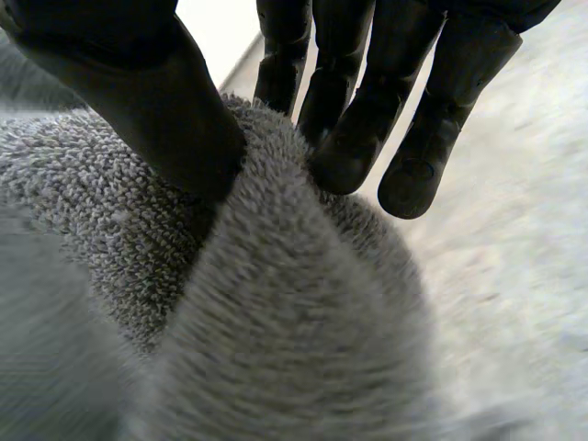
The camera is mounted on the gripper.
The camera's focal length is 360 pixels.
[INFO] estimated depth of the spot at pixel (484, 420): 19.3 in
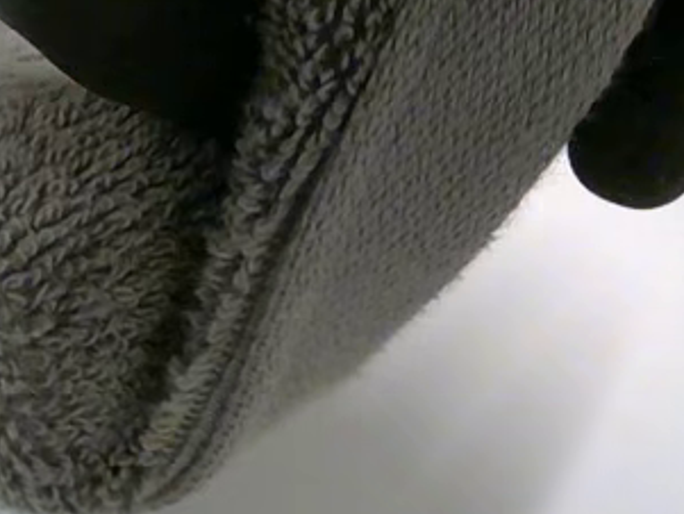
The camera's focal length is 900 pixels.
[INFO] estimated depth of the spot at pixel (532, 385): 10.2 in
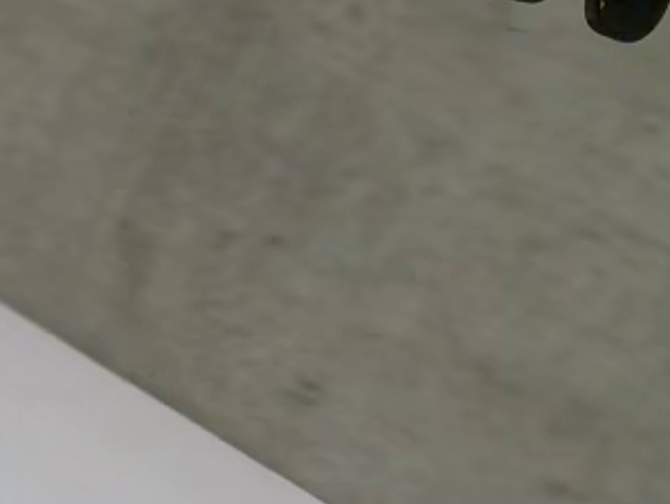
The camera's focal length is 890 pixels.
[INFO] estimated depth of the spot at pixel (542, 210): 26.0 in
